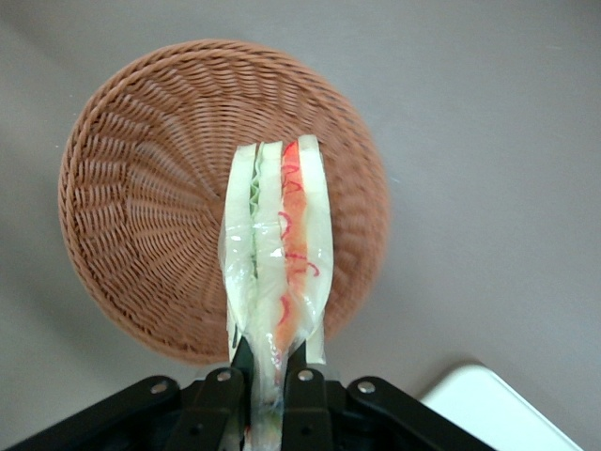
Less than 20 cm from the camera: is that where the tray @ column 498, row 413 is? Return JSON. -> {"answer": false}
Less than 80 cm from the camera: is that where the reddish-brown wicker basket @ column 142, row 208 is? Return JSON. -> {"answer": true}
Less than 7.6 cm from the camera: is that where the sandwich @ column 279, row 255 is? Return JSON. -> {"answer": false}
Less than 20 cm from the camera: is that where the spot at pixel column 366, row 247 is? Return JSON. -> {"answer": false}
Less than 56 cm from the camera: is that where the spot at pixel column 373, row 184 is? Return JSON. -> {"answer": true}
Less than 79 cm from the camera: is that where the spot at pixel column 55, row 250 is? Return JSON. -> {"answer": true}
